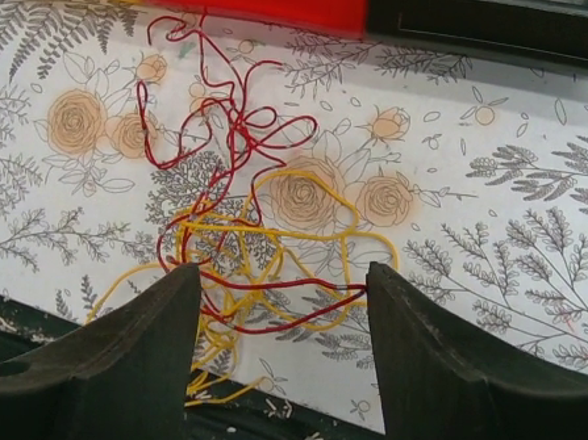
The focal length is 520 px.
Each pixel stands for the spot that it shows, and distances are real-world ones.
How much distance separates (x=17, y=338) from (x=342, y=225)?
0.702ft

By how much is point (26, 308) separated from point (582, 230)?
12.37 inches

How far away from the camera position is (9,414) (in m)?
0.049

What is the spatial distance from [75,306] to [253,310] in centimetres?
10.8

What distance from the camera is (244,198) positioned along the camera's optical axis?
0.281 metres

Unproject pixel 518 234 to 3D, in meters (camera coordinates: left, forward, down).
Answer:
(-0.109, 0.251, 0.007)

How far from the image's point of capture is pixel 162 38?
0.295 m

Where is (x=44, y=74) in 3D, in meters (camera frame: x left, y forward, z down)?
(0.153, 0.311, -0.090)

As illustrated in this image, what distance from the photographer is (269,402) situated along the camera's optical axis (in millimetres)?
278

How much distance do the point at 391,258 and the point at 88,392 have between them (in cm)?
21.1

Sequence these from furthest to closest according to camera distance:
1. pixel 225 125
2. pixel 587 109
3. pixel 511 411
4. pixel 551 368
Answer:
pixel 225 125, pixel 587 109, pixel 551 368, pixel 511 411

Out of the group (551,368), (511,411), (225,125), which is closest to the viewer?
(511,411)

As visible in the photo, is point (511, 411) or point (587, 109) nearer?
point (511, 411)

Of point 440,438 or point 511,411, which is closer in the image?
point 511,411

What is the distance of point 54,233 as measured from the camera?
12.01 inches

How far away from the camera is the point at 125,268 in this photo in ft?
0.966

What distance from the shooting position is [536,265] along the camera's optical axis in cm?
24.9

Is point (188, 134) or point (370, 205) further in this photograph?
point (188, 134)

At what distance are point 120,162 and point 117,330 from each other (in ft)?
0.726

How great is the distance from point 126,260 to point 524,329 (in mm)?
213

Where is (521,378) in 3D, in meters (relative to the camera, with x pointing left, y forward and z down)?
(-0.031, 0.070, 0.022)

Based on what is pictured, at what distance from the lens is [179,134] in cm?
29.0

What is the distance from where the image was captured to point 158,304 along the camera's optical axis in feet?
0.357
